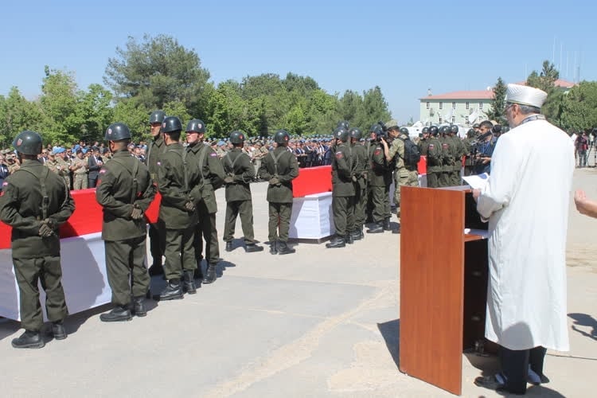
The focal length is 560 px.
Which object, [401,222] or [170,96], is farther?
[170,96]

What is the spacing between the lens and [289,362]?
4668mm

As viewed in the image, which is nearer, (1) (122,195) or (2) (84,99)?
(1) (122,195)

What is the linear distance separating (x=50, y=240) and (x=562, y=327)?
431cm

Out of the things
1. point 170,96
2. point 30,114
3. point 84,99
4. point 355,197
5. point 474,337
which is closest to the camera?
point 474,337

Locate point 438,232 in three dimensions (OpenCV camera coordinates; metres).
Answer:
(0.95, 0.23, 3.84)

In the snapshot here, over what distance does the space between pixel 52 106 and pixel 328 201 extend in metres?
32.8

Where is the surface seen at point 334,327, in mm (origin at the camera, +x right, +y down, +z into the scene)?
(354, 1257, 5496)

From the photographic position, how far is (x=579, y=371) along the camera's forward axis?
170 inches

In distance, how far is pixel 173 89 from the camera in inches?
2210

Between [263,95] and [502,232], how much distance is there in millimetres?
63529

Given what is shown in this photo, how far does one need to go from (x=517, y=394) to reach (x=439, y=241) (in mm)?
1207

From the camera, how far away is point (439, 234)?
3826 mm

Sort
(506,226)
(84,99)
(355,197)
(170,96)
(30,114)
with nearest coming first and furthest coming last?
(506,226) → (355,197) → (84,99) → (30,114) → (170,96)

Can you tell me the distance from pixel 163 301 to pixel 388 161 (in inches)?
231

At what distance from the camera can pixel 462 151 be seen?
1477 cm

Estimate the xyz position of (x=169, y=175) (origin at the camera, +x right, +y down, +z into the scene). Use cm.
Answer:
(-148, -27, 643)

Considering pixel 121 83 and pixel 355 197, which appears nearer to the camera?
pixel 355 197

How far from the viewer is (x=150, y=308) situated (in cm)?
635

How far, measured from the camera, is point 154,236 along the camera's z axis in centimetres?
765

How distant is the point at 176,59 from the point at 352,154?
165 feet

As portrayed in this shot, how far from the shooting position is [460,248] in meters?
3.67

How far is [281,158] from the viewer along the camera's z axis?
9031 mm
